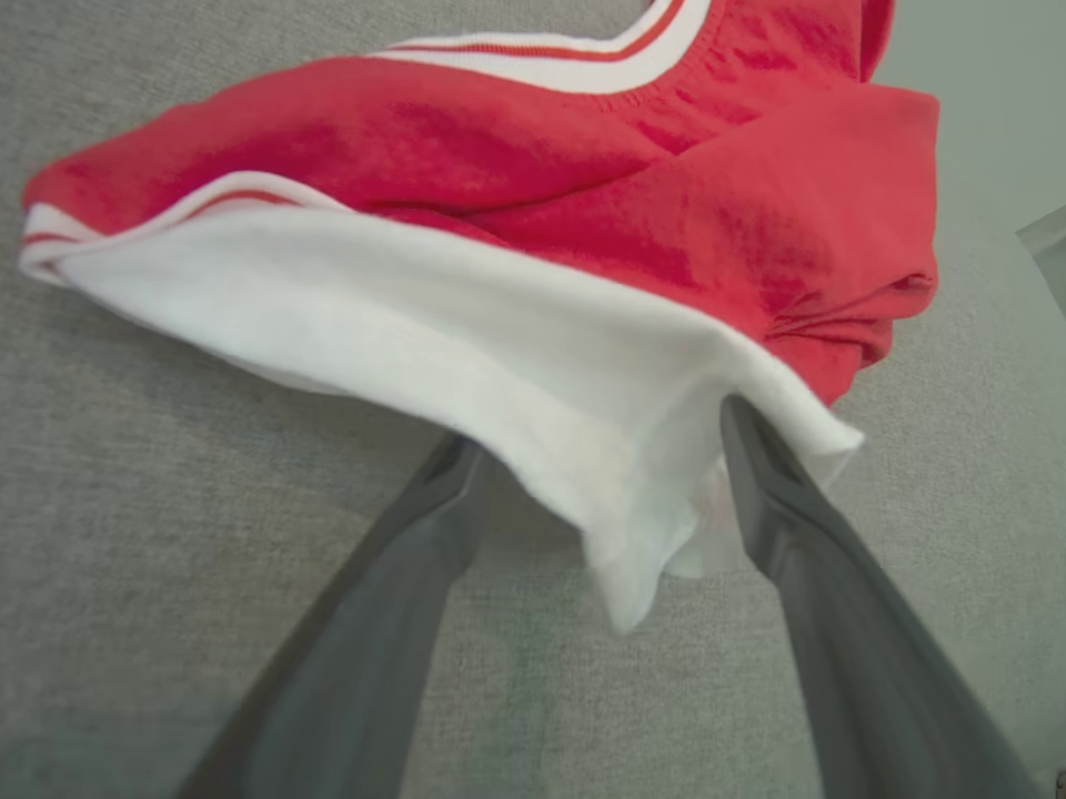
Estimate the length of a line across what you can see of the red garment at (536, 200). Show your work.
Real span ≈ 24.5 cm
Opposite edges: (23, 200), (934, 200)
Span in pixels = 934 - 23 = 911 px
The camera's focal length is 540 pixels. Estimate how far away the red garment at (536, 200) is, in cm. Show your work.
Depth = focal length · real span / span in pixels = 540 · 24.5 / 911 = 14.5 cm
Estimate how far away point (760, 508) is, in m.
0.082
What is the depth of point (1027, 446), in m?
0.321
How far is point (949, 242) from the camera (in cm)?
38.3
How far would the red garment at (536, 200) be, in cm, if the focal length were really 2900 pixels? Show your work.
Depth = focal length · real span / span in pixels = 2900 · 24.5 / 911 = 78.0 cm
